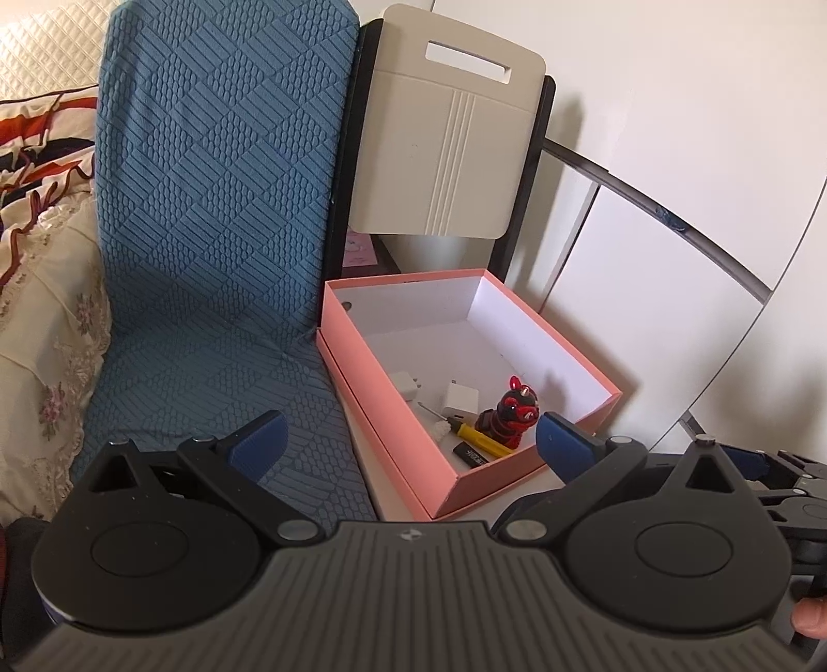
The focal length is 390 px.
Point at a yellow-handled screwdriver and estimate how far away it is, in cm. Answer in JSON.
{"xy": [466, 432], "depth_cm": 50.6}
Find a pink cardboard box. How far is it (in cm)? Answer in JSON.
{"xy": [443, 327], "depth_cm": 70.8}
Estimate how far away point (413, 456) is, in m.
0.363
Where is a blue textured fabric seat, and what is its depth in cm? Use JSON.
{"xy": [222, 98], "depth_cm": 40.0}
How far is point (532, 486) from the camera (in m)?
0.454
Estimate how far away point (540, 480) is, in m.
0.463
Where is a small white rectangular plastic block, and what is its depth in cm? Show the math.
Pixel: (460, 405)
Edge pixels: (444, 397), (477, 408)
Size in pixels = √((477 - 444)² + (408 - 397)²) = 35 px
True size ≈ 5.0 cm
Distance = focal length · true size / size in pixels = 390 · 5.0 / 35 = 55.7 cm
